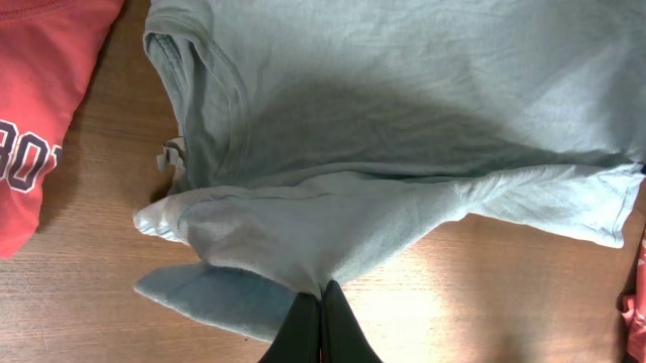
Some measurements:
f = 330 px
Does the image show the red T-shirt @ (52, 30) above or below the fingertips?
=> above
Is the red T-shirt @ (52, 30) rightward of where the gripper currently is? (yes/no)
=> no
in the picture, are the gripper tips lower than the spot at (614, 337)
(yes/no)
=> no
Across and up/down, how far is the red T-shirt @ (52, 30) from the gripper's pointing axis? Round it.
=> 19 cm to the left, 7 cm up
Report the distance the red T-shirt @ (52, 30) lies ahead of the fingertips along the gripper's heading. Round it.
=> 17 cm
